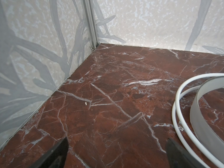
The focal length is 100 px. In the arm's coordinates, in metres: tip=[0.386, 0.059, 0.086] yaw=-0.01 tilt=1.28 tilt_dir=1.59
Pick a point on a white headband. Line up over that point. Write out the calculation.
White headband: at (194, 107)
Going straight down, the gripper lands at: (118, 164)
Offset right in the picture ≈ 0.129 m
Offset up in the picture ≈ 0.063 m
Picture right, in the arm's axes = (cos(yaw), sin(yaw)) = (cos(-0.01), sin(-0.01)) = (1.000, -0.010)
Picture up, in the arm's axes = (-sin(yaw), cos(yaw)) = (0.010, 1.000)
Move = offset right × picture right + offset up × picture up = 0.129 × (1.000, -0.010) + 0.063 × (0.010, 1.000) = (0.130, 0.062) m
New position = tip + move = (0.386, 0.059) + (0.130, 0.062) = (0.516, 0.121) m
Distance to move = √(0.130² + 0.062²) = 0.144 m
Lined up before moving (within 0.02 m)? 0.144 ≥ 0.02, so no
